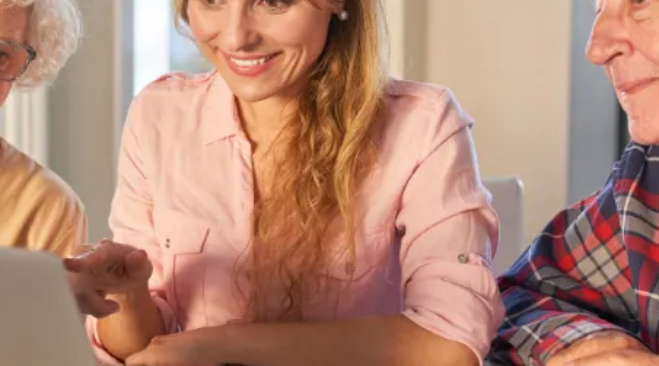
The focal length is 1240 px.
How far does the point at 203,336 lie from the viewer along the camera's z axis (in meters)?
1.43

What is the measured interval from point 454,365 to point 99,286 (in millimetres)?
396

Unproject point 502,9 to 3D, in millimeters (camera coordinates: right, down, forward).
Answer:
(589, -593, 4239)

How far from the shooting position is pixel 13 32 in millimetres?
1704

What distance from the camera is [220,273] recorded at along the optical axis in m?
1.66

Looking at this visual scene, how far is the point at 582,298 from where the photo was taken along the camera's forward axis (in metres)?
1.51

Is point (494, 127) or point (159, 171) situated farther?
point (494, 127)

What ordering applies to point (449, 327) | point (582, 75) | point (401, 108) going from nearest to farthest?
point (449, 327) → point (401, 108) → point (582, 75)

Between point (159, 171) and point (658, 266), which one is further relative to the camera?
point (159, 171)

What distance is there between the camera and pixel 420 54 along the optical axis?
4.42m

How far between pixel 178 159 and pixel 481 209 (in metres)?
0.42

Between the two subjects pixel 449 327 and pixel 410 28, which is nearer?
pixel 449 327

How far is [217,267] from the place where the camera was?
166cm

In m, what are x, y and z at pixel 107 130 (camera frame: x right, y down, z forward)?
(-0.59, -0.14, 3.28)

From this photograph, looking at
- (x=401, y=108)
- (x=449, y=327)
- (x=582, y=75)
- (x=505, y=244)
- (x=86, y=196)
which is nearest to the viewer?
(x=449, y=327)

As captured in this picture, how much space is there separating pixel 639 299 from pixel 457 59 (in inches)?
118

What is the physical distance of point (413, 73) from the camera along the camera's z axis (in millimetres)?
4390

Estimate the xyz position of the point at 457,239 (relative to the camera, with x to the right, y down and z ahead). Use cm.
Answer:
(16, 7, 154)

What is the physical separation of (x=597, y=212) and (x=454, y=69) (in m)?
2.90

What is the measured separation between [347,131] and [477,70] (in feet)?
9.10

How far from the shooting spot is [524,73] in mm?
4221

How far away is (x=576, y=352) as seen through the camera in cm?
130

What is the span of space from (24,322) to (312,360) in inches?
20.9
